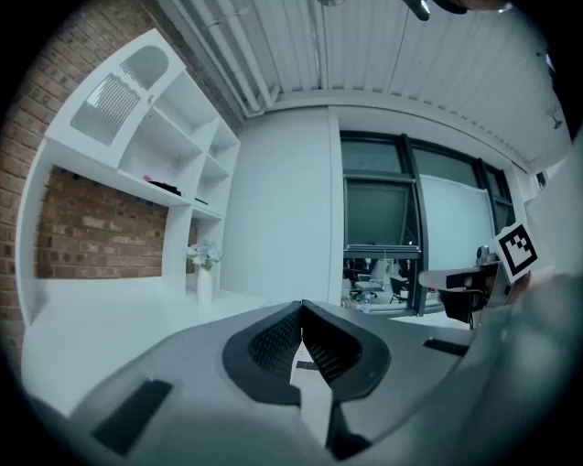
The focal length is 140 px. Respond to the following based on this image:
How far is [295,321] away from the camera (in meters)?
0.093

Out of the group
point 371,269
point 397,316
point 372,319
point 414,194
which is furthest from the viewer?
point 371,269

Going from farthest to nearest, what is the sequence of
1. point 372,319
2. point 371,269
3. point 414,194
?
point 371,269 > point 414,194 > point 372,319

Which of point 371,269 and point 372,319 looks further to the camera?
point 371,269

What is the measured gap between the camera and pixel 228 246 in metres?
1.227

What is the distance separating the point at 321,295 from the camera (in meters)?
1.004

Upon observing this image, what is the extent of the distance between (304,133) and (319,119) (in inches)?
11.04

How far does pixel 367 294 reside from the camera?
1.170 metres

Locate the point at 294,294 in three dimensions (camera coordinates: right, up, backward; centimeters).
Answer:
(2.0, -48.8, -104.4)

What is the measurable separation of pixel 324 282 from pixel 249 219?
0.840 m

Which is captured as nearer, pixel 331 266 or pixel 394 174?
pixel 331 266

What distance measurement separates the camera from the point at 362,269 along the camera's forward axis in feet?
7.225

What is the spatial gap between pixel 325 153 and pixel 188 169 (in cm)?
113.1

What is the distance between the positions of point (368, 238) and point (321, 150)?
3.402 feet

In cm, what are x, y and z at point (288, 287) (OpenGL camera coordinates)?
(-2.3, -44.0, -106.1)

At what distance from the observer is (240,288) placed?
114.3 centimetres

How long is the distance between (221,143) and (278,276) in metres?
1.208

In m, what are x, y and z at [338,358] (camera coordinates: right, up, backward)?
(0.026, -0.073, -0.061)

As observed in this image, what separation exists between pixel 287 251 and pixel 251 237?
1.155 feet

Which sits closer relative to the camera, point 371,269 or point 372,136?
point 372,136

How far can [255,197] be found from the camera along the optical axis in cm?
124.8

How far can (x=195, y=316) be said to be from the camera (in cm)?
44.8

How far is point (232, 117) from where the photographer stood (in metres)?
1.232
